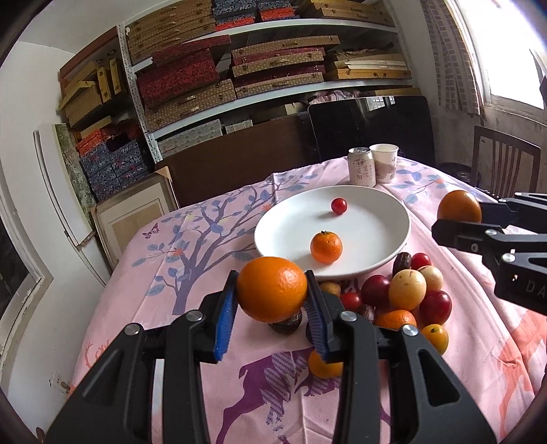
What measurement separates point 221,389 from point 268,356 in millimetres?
65

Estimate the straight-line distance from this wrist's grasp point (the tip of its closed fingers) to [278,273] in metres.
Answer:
0.034

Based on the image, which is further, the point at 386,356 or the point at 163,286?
the point at 163,286

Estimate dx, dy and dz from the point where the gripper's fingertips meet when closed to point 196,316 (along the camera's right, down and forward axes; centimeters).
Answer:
(-3.0, 0.3, -5.4)

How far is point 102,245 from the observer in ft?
3.726

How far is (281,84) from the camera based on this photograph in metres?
1.003

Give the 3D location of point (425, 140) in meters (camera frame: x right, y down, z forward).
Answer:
(1.104, -0.602, 1.114)

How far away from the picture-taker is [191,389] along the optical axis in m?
0.043

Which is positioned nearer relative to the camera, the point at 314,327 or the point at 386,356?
the point at 386,356

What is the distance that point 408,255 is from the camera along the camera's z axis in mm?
212

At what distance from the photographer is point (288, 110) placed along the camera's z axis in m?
1.121

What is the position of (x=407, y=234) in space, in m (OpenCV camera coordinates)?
(0.183, 0.013, 0.240)

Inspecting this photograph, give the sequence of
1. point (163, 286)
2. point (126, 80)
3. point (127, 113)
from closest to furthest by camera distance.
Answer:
point (163, 286)
point (126, 80)
point (127, 113)

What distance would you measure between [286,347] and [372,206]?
0.292m

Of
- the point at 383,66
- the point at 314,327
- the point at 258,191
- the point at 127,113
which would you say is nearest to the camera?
the point at 314,327

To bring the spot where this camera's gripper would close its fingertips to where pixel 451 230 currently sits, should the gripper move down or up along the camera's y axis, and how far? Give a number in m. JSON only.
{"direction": "up", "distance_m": 0.031}

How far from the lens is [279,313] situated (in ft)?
0.310

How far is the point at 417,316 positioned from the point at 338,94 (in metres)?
1.334

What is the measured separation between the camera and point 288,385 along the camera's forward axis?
162 mm

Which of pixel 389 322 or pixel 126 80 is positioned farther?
pixel 126 80

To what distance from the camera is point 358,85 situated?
104.5 centimetres

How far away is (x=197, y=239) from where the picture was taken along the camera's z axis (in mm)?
440

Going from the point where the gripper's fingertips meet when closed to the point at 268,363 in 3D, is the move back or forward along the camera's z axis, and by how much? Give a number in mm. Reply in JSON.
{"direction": "forward", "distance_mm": 57}

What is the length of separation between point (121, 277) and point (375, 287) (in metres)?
0.487

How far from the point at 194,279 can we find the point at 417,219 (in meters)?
0.406

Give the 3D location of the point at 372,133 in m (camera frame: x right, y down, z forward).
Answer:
(0.618, -0.557, 1.079)

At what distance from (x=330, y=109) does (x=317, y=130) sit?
149 mm
